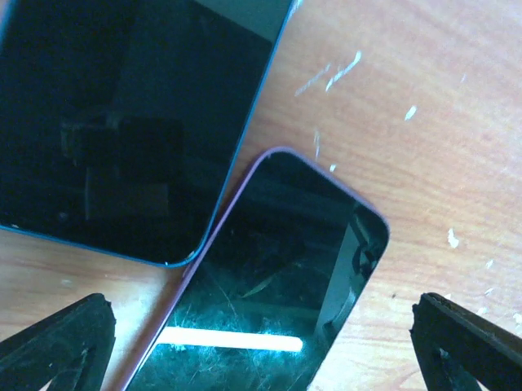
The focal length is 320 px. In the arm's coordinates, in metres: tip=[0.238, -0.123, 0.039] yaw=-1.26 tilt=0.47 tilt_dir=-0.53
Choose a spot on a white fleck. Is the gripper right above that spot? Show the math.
White fleck: at (348, 68)
Where the gripper would land: (240, 284)
Offset right in the image ≈ 0.047 m
Offset up in the image ≈ 0.081 m
Image right, in the arm's axes = (cos(yaw), sin(yaw)) = (cos(-1.26), sin(-1.26)) = (0.306, -0.952)
Image up, in the arm's axes = (-sin(yaw), cos(yaw)) = (0.952, 0.306)
Move = offset right · image right + offset up · image up = 0.047 · (0.306, -0.952) + 0.081 · (0.952, 0.306) = (0.091, -0.020) m
Target = tip + move = (0.238, -0.123) + (0.091, -0.020) = (0.329, -0.143) m
Distance to move = √(0.091² + (-0.020)²) = 0.093 m
Lined up (within 0.02 m)? 0.093 ≥ 0.02, so no
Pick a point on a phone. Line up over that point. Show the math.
Phone: at (280, 276)
Where the gripper would land: (240, 284)
Offset right in the image ≈ 0.016 m
Offset up in the image ≈ 0.000 m
Image right, in the arm's axes = (cos(yaw), sin(yaw)) = (cos(-1.26), sin(-1.26)) = (0.306, -0.952)
Image up, in the arm's axes = (-sin(yaw), cos(yaw)) = (0.952, 0.306)
Move = offset right · image right + offset up · image up = 0.016 · (0.306, -0.952) + 0.000 · (0.952, 0.306) = (0.005, -0.015) m
Target = tip + move = (0.238, -0.123) + (0.005, -0.015) = (0.243, -0.138) m
Distance to move = √(0.005² + (-0.015)²) = 0.016 m
Lined up before the move (within 0.02 m)? 0.016 < 0.02, so yes
